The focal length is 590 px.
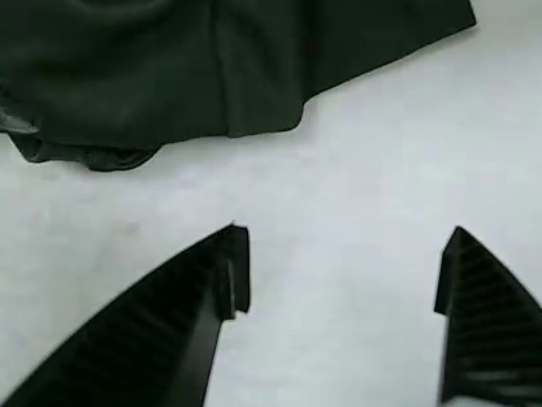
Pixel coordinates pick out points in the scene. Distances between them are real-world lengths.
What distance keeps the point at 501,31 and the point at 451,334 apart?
13.5 cm

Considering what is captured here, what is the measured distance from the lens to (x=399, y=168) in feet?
0.727

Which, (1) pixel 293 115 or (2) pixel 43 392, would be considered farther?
(1) pixel 293 115

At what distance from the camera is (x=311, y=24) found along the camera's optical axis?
0.634 ft

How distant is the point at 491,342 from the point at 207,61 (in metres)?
0.124

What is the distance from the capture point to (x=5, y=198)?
23.9 centimetres

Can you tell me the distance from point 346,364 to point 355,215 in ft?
0.249

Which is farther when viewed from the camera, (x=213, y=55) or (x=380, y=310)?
(x=380, y=310)

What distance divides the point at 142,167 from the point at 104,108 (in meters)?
0.051

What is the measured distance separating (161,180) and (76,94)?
6.2cm

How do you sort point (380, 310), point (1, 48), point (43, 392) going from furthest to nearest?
1. point (380, 310)
2. point (1, 48)
3. point (43, 392)

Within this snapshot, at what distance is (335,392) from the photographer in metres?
0.275

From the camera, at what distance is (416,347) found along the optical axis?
10.26 inches

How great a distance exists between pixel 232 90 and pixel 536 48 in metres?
0.105

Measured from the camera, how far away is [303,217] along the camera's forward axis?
0.769ft

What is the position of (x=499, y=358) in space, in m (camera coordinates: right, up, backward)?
(0.035, -0.023, -0.091)

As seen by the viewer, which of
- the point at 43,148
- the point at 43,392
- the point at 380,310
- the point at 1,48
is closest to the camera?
the point at 43,392

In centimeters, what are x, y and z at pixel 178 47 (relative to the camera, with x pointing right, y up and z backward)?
(-2.9, 4.8, -17.9)

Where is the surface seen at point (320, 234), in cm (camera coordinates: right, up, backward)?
(2.0, -1.3, -23.8)

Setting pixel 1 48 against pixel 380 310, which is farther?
pixel 380 310

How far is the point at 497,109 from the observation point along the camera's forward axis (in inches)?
8.21

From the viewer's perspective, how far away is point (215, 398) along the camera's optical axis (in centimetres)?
28.2

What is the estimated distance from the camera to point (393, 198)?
22.8 centimetres
